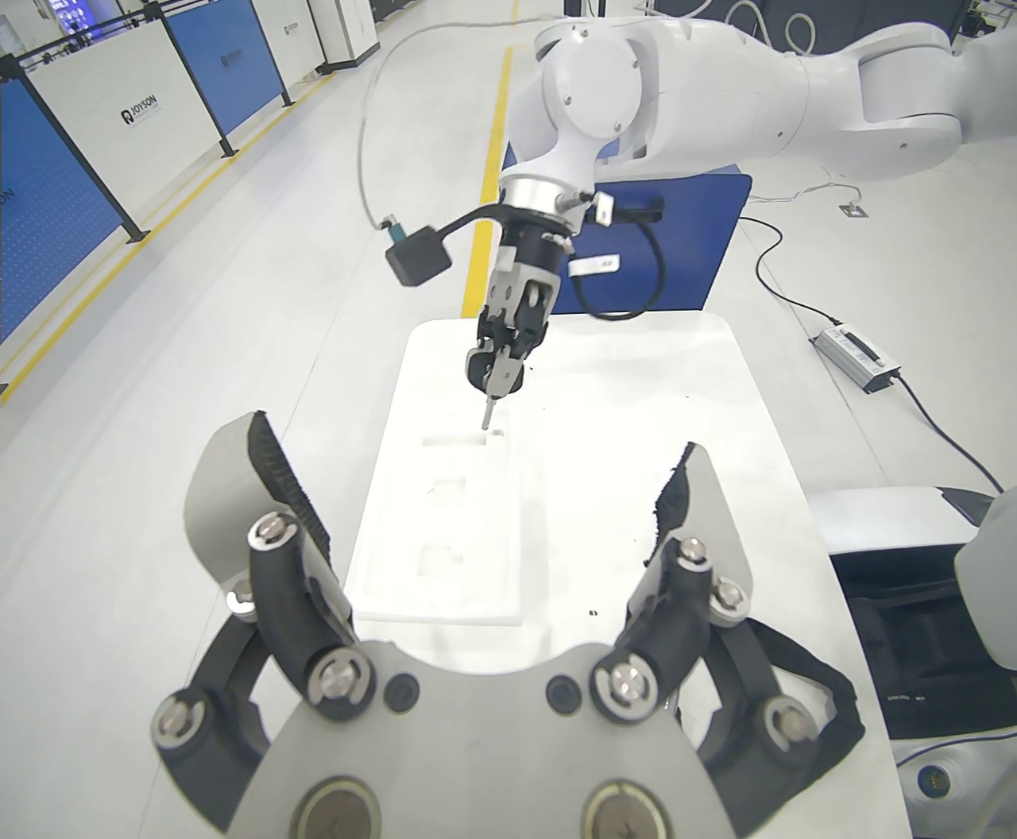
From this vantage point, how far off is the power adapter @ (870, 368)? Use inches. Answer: 48.5 in
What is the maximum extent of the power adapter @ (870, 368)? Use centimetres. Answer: 27.9 cm
